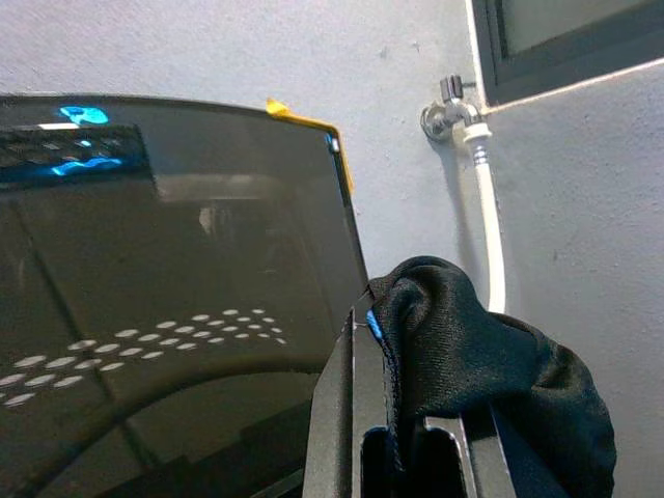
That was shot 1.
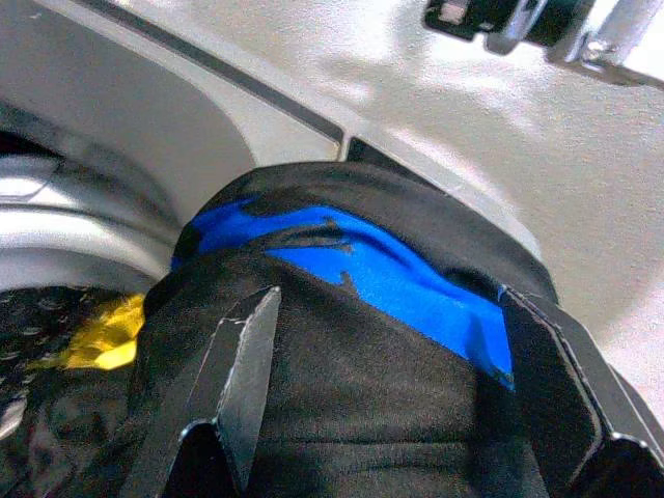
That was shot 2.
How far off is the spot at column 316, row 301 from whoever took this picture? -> 0.114 m, roughly.
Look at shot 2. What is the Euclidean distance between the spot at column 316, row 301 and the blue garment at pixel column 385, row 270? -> 0.024 m or so.
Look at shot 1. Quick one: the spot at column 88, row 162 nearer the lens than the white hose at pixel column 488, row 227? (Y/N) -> Y
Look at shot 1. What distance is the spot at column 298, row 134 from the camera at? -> 0.296 m, roughly.
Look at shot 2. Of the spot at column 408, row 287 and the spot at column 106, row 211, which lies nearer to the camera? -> Should be the spot at column 408, row 287.
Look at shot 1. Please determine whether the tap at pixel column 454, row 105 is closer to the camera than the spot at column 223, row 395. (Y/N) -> N
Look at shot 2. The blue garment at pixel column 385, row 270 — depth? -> Depth: 0.125 m.
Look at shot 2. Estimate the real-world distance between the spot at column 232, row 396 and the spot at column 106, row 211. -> Roughly 0.268 m.
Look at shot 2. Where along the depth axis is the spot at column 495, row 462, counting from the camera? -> Around 0.096 m.
